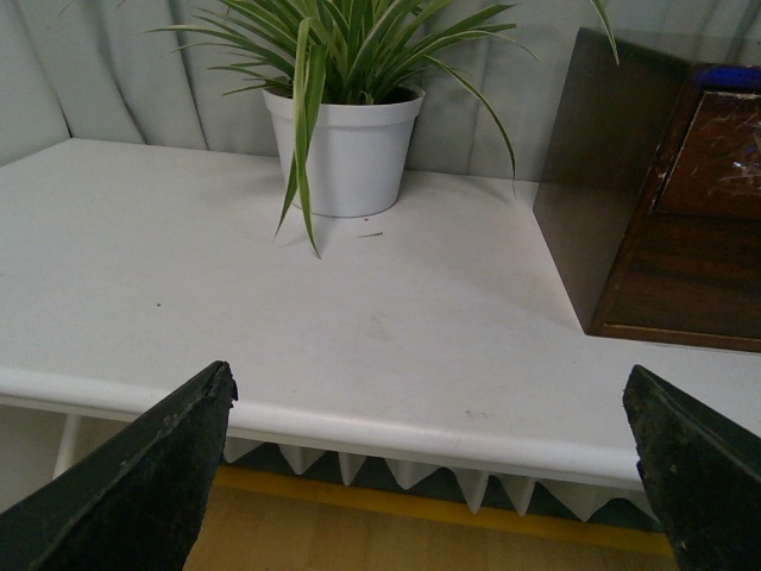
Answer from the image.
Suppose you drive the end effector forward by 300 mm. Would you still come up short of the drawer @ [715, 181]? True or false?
false
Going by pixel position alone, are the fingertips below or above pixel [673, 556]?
above
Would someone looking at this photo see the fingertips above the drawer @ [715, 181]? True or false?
false
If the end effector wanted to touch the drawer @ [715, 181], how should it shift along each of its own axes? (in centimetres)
right 21.3 cm, down 2.5 cm, forward 22.8 cm
